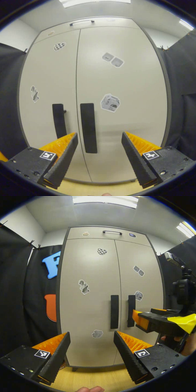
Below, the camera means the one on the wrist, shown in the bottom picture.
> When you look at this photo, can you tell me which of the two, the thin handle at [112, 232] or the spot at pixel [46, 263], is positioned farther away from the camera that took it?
The spot at pixel [46, 263].
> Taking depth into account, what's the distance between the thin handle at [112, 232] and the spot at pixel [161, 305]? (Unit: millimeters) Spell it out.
Five hundred thirteen millimetres.
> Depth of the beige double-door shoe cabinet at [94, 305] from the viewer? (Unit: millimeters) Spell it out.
Three hundred twenty-three millimetres.
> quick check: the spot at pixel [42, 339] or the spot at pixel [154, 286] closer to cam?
The spot at pixel [154, 286].
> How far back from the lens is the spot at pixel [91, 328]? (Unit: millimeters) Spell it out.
Three hundred fourteen millimetres.
